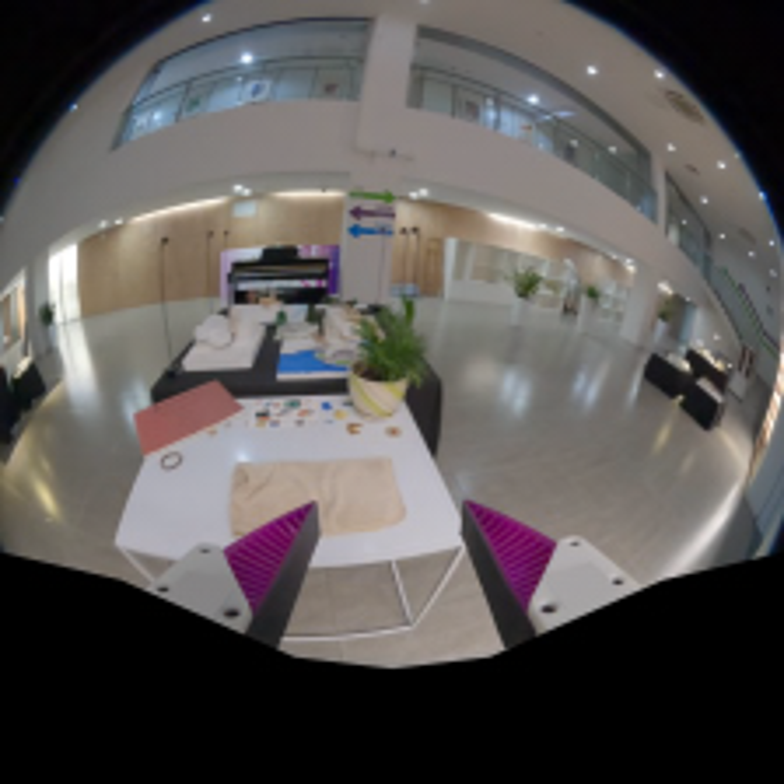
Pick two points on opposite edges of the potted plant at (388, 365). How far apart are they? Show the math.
True size ≈ 30.4 cm
Endpoints: (388, 309), (388, 414)
Apparent size = 414 - 309 = 105 px
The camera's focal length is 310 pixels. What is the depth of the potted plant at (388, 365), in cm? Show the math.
Distance from the camera = focal length × true size / apparent size = 310 × 30.4 / 105 = 89.8 cm
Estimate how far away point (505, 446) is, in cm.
220.2
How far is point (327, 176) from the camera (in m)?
3.11
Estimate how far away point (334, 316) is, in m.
1.64
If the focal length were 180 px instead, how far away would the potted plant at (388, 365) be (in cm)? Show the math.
Distance from the camera = focal length × true size / apparent size = 180 × 30.4 / 105 = 52.1 cm
